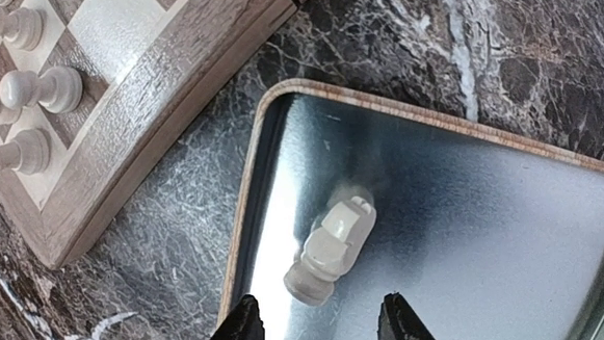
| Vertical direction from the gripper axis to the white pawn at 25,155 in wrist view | up |
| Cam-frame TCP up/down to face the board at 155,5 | up |
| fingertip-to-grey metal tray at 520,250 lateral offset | 0.076 m right |
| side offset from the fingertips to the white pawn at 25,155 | 0.102 m left |
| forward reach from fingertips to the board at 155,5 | 0.039 m |
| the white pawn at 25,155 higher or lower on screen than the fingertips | higher |
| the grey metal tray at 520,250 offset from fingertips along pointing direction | 0.023 m |
